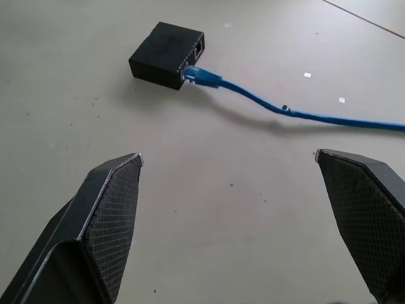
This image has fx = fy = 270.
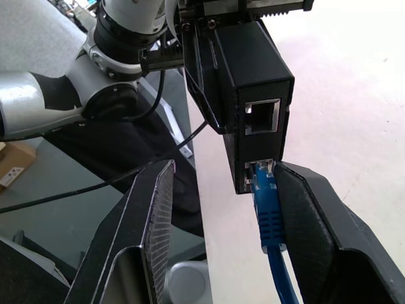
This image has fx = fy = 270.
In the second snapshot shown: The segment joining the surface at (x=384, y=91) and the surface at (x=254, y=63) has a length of 206 millimeters.
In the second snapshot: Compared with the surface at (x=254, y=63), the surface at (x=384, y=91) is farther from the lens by 142 millimeters.
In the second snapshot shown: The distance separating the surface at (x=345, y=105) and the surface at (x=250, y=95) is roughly 209 millimeters.
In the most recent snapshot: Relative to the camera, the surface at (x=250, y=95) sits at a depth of 102 millimeters.
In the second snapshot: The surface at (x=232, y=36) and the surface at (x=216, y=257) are 207 millimeters apart.
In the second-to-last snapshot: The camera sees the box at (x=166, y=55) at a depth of 226 millimeters.
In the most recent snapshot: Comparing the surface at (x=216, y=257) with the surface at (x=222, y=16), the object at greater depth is the surface at (x=216, y=257).
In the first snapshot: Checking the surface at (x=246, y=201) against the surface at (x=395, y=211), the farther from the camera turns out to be the surface at (x=246, y=201).
